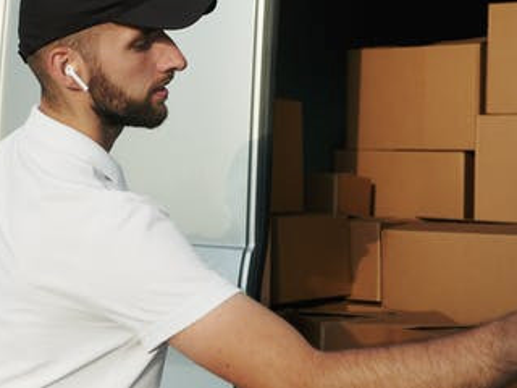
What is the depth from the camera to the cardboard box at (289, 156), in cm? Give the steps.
Edges: (287, 99), (287, 214)
Actual size parallel to the image plane ≈ 34.4 cm
Size in pixels = 214 − 99 = 115 px
Focal length ≈ 1250 px
Depth = focal length × actual size / size in pixels = 1250 × 34.4 / 115 = 373.9 cm
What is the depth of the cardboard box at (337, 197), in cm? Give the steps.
Edges: (307, 193), (374, 196)
Actual size parallel to the image plane ≈ 21.2 cm
Size in pixels = √((374 − 307)² + (196 − 193)²) = 67 px
Depth = focal length × actual size / size in pixels = 1250 × 21.2 / 67 = 395.5 cm
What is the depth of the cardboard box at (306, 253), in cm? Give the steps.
Edges: (309, 213), (309, 299)
Actual size parallel to the image plane ≈ 24.5 cm
Size in pixels = 299 − 213 = 86 px
Depth = focal length × actual size / size in pixels = 1250 × 24.5 / 86 = 356.1 cm
